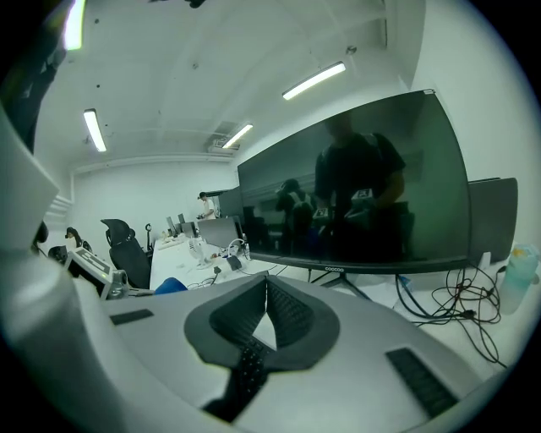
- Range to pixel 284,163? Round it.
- 33cm
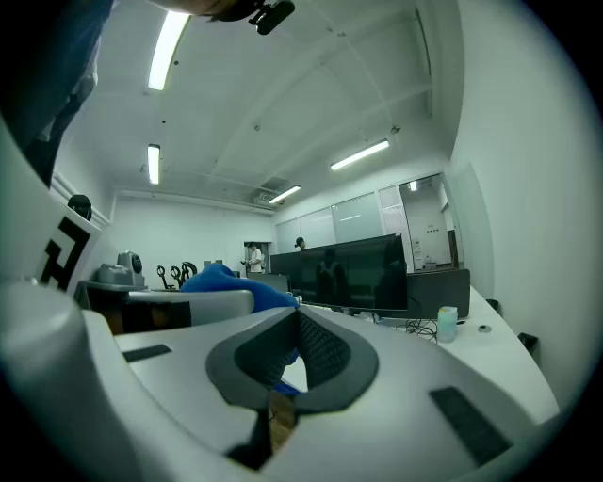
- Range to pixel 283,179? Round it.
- 423cm
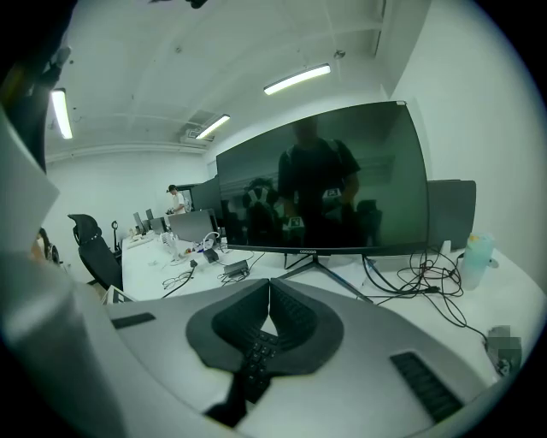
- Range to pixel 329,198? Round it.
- 29cm
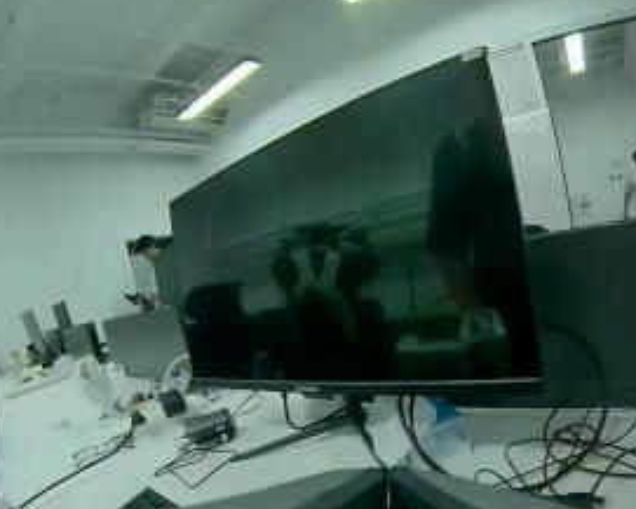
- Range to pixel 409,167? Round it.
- 37cm
